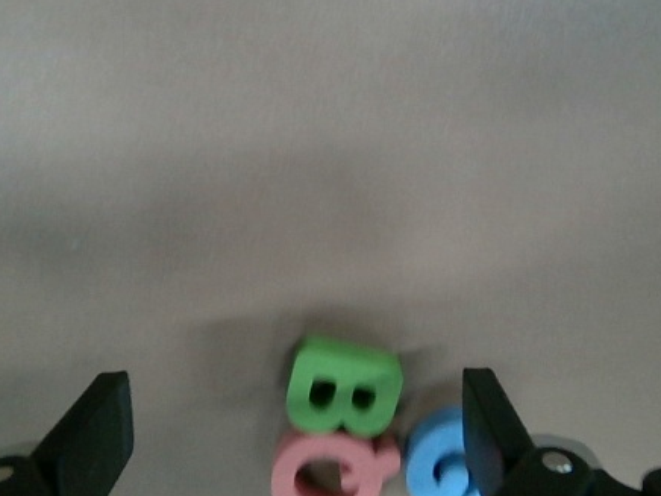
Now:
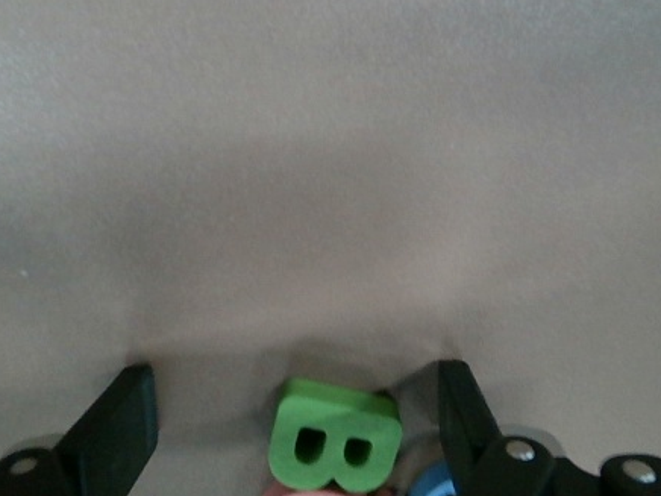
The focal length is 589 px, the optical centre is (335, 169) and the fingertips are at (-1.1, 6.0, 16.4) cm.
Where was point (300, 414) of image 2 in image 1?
[313, 367]
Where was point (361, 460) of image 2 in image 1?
[367, 406]
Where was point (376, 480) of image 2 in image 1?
[380, 423]
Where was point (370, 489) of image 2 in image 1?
[375, 432]
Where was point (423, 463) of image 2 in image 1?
[423, 411]
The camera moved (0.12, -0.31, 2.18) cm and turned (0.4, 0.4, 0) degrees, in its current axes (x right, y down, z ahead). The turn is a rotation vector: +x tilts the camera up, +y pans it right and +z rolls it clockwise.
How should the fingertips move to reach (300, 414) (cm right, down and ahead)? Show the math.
Same point in image 1: (313, 367)
Lens distortion: small
With the camera's turn undone = (313, 367) rotated by (-0.4, -0.4, 0) degrees = (309, 372)
Parallax in y = 372 - 414 = -42 px
Pixels from centre = 372 - 169 = 203 px
Depth = (focal length * move down - pixels from centre * move ahead) / parallax = (589 * (-0.31) - 203 * 2.18) / (-42) = (-182.59 - 442.54) / (-42) = -625.13 / (-42) = 14.9 cm
Right of the camera = (x - centre x) * depth / focal length = (300 - 335) * 14.9 / 589 = -0.9 cm
Down from the camera = (y - centre y) * depth / focal length = (414 - 169) * 14.9 / 589 = 6.2 cm
Offset = (right, down, depth) - fingertips = (-0.9, 6.2, 14.9) - (-1.1, 6.0, 16.4) = (0.2, 0.2, -1.5) cm
Between the fingers? yes
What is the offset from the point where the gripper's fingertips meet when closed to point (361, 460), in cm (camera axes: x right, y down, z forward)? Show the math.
Same point in image 1: (367, 406)
Lens distortion: small
With the camera's turn undone = (367, 406) rotated by (-0.4, -0.4, 0) degrees = (363, 411)
Parallax in y = 411 - 460 = -49 px
Pixels from centre = 411 - 169 = 242 px
Depth = (focal length * move down - pixels from centre * move ahead) / parallax = (589 * (-0.31) - 242 * 2.18) / (-49) = (-182.59 - 527.56) / (-49) = -710.15 / (-49) = 14.5 cm
Right of the camera = (x - centre x) * depth / focal length = (361 - 335) * 14.5 / 589 = 0.6 cm
Down from the camera = (y - centre y) * depth / focal length = (460 - 169) * 14.5 / 589 = 7.2 cm
Offset = (right, down, depth) - fingertips = (0.6, 7.2, 14.5) - (-1.1, 6.0, 16.4) = (1.7, 1.2, -1.9) cm
Between the fingers? maybe
